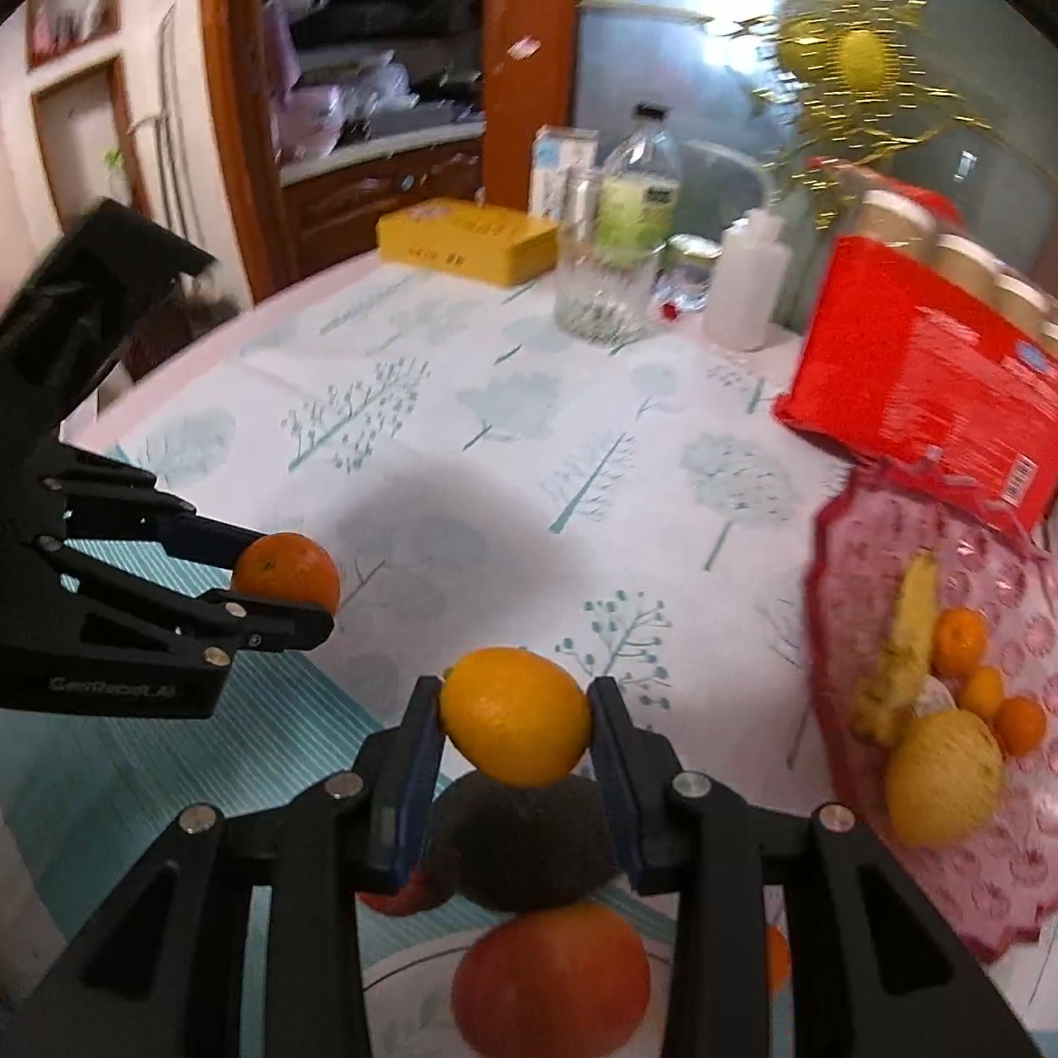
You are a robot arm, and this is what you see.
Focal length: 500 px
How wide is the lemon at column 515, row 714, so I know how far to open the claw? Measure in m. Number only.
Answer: 0.035
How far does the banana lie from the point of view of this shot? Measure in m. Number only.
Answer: 0.146
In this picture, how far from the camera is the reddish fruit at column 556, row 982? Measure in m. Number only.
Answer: 0.104
